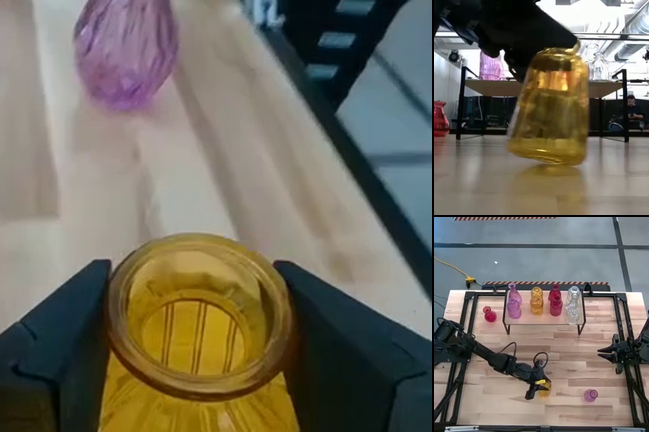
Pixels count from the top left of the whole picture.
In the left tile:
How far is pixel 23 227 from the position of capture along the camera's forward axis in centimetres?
22.0

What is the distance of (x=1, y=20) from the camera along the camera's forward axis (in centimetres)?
32.1

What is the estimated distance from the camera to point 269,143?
31.9 cm

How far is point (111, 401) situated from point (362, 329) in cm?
4.6

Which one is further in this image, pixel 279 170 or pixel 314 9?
pixel 314 9

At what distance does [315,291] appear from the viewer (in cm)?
9.1

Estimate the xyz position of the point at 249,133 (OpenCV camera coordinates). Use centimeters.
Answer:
(2.1, -5.4, 32.0)

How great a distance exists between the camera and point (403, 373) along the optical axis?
0.213 ft

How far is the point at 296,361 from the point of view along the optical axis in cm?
9.4

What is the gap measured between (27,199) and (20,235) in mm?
23

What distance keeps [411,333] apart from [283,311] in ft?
0.084

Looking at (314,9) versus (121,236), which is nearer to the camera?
(121,236)

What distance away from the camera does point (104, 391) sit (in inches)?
3.51

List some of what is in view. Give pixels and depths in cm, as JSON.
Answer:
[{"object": "pink vase", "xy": [127, 38], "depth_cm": 26.0}]

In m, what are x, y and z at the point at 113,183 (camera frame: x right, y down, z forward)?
(-0.055, -0.017, 0.255)

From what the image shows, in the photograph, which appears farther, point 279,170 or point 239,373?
point 279,170

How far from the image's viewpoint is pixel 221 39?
388mm

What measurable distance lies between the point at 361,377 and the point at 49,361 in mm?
44
